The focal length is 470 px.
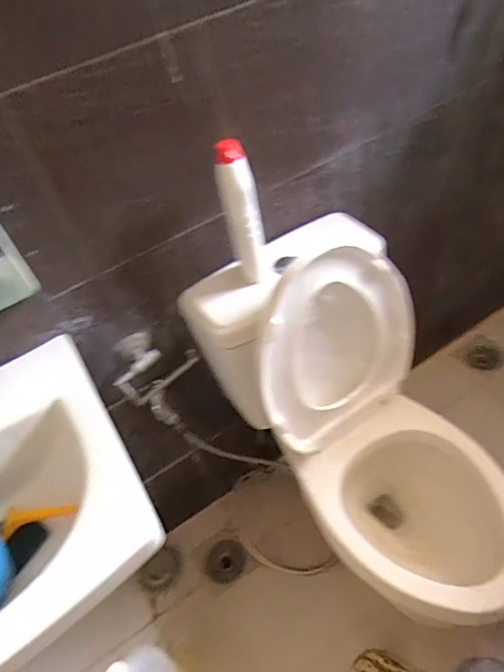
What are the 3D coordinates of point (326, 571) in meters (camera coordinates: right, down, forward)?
(0.198, 0.631, 1.250)

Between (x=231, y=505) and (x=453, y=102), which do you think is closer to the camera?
(x=453, y=102)

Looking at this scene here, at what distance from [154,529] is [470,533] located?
2.511ft

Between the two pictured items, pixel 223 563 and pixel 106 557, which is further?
pixel 223 563

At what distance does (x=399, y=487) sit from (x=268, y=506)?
40.6 cm

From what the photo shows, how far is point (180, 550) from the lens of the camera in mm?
1327

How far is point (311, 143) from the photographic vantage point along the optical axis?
3.282 ft

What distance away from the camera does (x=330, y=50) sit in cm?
84.4

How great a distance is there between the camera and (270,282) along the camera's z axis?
2.916 feet

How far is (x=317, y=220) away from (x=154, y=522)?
0.656m

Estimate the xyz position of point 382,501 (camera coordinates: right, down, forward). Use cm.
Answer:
(33.1, 42.2, 119.0)

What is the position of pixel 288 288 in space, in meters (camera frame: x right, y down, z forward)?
(0.059, -0.077, 0.757)

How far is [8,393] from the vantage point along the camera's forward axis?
0.750 m

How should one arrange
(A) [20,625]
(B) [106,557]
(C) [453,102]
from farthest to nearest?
1. (C) [453,102]
2. (B) [106,557]
3. (A) [20,625]

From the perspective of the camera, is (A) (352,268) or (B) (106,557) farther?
(A) (352,268)

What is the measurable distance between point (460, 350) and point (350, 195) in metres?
0.867

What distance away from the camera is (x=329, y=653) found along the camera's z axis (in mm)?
1154

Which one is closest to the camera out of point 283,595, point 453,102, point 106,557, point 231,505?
point 106,557

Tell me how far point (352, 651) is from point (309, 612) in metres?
0.129

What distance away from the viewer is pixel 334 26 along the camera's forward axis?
795mm

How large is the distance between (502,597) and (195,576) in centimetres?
81.0

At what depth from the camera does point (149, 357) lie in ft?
2.936

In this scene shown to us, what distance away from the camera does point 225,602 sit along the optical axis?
3.955 ft
